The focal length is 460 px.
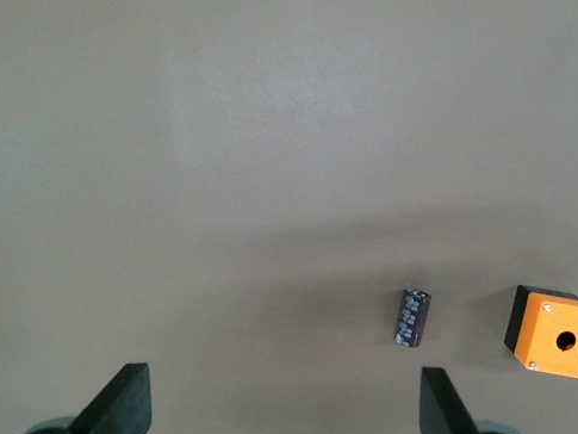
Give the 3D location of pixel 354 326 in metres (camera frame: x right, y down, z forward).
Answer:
(0.079, 0.131, 0.553)

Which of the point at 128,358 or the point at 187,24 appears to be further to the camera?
the point at 128,358

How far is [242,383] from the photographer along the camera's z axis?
1.890ft

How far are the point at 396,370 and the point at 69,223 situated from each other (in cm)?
43.0

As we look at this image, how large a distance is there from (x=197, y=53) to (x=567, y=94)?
41.9 cm

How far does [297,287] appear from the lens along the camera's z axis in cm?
55.2

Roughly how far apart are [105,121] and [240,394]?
1.196ft

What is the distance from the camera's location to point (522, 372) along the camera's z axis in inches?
21.41

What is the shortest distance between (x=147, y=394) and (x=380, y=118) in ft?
1.390

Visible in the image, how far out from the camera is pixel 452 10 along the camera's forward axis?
49.1 centimetres

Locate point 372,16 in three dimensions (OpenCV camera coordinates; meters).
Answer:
(0.092, -0.222, 0.500)

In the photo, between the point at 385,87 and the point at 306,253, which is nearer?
the point at 385,87

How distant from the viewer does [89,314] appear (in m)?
0.579

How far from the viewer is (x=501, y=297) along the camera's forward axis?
0.533 metres

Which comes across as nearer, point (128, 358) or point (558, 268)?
point (558, 268)

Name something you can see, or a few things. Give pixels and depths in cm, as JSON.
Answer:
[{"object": "orange box", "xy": [558, 335], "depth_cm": 48.6}]

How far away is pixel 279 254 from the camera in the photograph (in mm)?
548

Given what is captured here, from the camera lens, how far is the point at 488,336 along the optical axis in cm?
54.1
